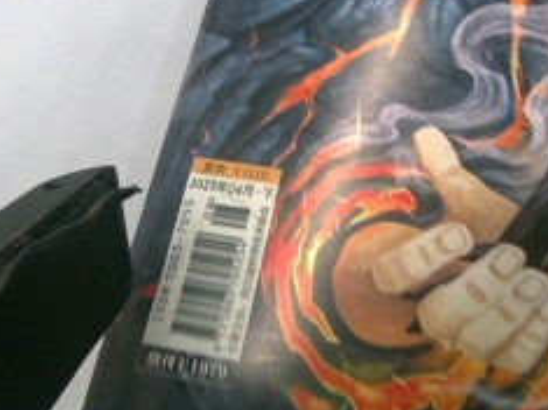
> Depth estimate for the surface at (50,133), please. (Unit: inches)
approximately 5.8 in
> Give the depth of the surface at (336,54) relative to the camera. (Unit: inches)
approximately 4.3 in
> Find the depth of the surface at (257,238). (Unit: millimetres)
approximately 99 mm
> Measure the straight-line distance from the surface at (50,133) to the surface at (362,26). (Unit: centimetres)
approximately 9.1 cm
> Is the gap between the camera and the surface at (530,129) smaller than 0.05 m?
no
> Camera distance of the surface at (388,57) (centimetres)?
approximately 10.8 cm
